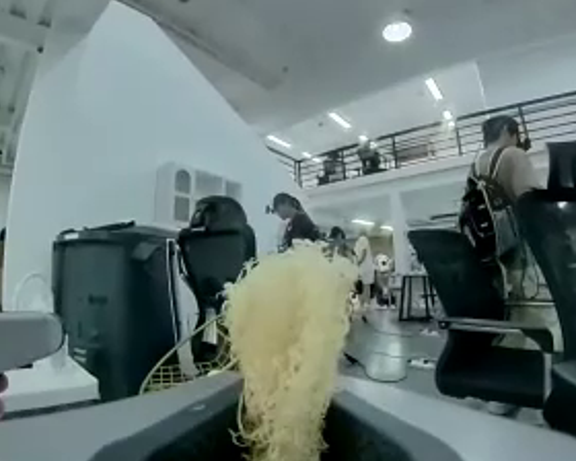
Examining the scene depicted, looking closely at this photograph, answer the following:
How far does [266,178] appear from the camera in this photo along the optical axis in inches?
171.14

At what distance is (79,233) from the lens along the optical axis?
1332mm

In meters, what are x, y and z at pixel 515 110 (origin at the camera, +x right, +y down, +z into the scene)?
(3.972, -2.080, 4.497)

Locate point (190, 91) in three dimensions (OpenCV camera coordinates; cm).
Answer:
(-114.5, -161.9, 335.5)

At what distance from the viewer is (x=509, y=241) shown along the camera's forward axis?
129.0cm

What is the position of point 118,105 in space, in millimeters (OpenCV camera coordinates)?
(-1577, -1147, 2556)

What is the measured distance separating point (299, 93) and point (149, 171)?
516.3cm

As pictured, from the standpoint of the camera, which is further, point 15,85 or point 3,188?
point 3,188

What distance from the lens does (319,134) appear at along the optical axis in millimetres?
7144

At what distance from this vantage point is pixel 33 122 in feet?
4.591

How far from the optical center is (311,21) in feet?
17.293

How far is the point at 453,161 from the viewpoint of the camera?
5015 mm

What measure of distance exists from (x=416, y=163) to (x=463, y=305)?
5050 mm

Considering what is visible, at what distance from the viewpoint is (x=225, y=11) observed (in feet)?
16.588

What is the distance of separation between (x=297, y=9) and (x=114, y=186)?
4.802 meters

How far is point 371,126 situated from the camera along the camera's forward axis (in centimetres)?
648.8

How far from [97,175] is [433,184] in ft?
16.879

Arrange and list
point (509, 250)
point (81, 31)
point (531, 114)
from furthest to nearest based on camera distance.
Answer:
point (531, 114) → point (81, 31) → point (509, 250)

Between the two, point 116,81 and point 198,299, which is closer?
point 198,299

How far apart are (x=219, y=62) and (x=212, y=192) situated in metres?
4.428

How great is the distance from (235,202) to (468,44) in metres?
5.885

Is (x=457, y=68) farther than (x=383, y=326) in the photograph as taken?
Yes

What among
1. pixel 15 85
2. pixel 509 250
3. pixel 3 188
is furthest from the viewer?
pixel 3 188
